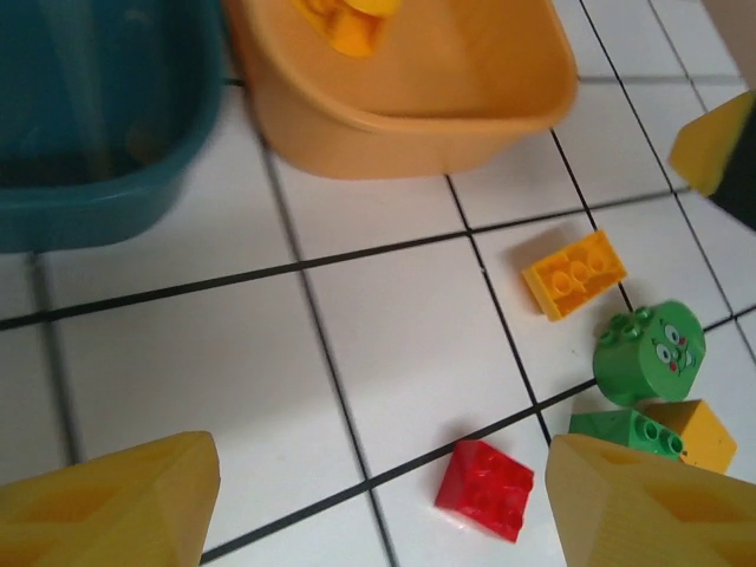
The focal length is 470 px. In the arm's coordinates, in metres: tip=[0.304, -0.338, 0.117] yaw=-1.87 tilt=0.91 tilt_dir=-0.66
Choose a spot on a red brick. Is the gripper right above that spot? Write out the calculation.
Red brick: at (484, 488)
Spot straight below the gripper: (269, 460)
Error right in the image: about 0.087 m
Error up in the image: about -0.011 m
Image right, in the arm's axes = (cos(yaw), sin(yaw)) = (cos(-1.87), sin(-1.87)) = (-0.295, -0.956)
Image up, in the arm's axes = (-sin(yaw), cos(yaw)) = (0.956, -0.295)
Move = error right * image right + error up * image up = 0.087 * (-0.295, -0.956) + (-0.011) * (0.956, -0.295) = (-0.036, -0.080) m
Goal = tip + move = (0.304, -0.338) + (-0.036, -0.080) = (0.268, -0.418) m
Length of the move = sqrt((-0.036)^2 + (-0.080)^2) = 0.088 m
Lined up (within 0.02 m)? 0.088 >= 0.02, so no
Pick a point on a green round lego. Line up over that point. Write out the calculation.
Green round lego: at (650, 351)
Spot straight below the gripper: (269, 460)
Error right in the image: about 0.185 m
Error up in the image: about 0.054 m
Image right, in the arm's axes = (cos(yaw), sin(yaw)) = (cos(-1.87), sin(-1.87)) = (-0.295, -0.956)
Image up, in the arm's axes = (-sin(yaw), cos(yaw)) = (0.956, -0.295)
Move = error right * image right + error up * image up = 0.185 * (-0.295, -0.956) + 0.054 * (0.956, -0.295) = (-0.003, -0.193) m
Goal = tip + move = (0.304, -0.338) + (-0.003, -0.193) = (0.301, -0.531) m
Length of the move = sqrt((-0.003)^2 + (-0.193)^2) = 0.193 m
Lined up before moving (within 0.02 m)? 0.193 >= 0.02, so no
